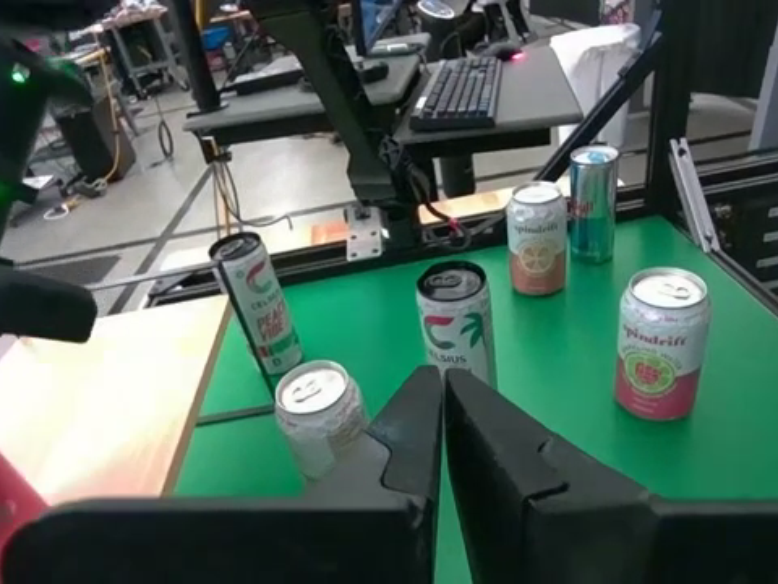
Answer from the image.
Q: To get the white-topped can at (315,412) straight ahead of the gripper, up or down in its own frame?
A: down
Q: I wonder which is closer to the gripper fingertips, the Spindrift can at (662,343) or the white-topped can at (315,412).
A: the white-topped can
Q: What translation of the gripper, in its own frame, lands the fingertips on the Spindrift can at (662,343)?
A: 19.3 cm to the right, 11.3 cm down and 26.5 cm forward
